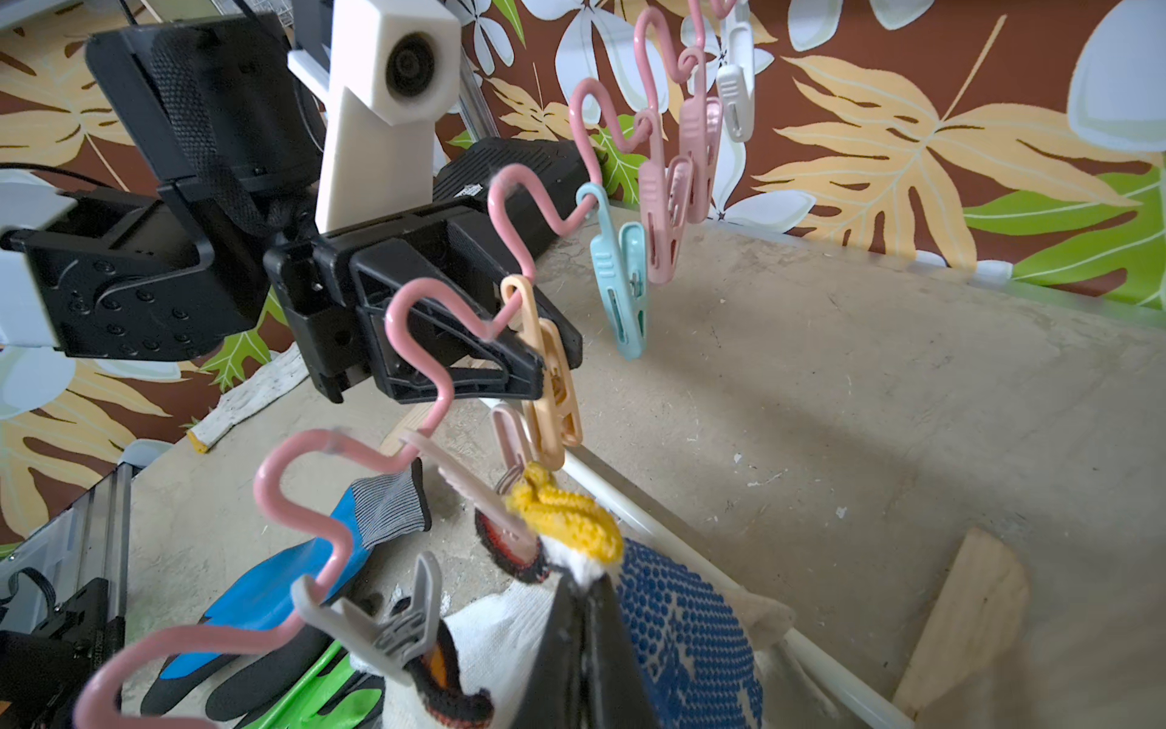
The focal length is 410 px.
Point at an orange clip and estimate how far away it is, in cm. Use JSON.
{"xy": [552, 414], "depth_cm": 15.8}
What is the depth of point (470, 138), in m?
0.755
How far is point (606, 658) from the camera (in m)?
0.068
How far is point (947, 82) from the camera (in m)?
0.302
